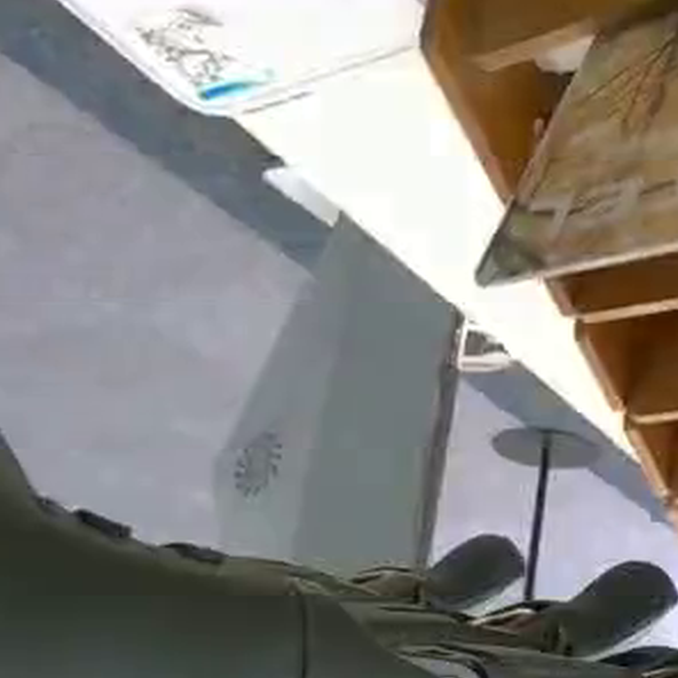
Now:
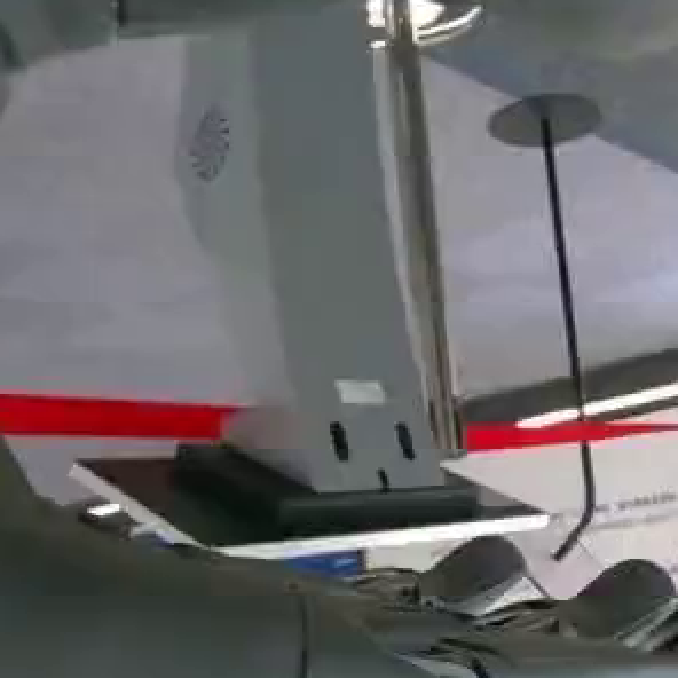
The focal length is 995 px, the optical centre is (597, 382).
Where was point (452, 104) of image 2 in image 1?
[468, 414]
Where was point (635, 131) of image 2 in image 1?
[626, 474]
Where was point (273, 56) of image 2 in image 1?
[344, 398]
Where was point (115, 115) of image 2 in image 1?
[153, 347]
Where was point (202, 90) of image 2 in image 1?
[268, 407]
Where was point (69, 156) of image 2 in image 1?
[92, 366]
